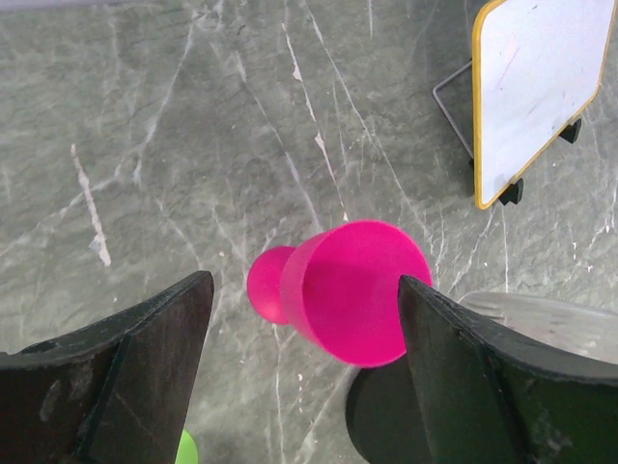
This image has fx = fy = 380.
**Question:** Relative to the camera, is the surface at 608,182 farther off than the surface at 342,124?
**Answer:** yes

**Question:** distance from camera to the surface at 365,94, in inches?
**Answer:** 16.5

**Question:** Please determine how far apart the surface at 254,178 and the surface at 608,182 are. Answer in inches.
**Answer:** 21.1

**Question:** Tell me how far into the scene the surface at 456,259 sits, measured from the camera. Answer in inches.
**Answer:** 17.4

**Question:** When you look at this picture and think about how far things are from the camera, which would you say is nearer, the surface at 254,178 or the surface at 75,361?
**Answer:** surface at 75,361

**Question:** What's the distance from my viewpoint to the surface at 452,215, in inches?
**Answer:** 17.6

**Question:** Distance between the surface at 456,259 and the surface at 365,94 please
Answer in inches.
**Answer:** 8.5

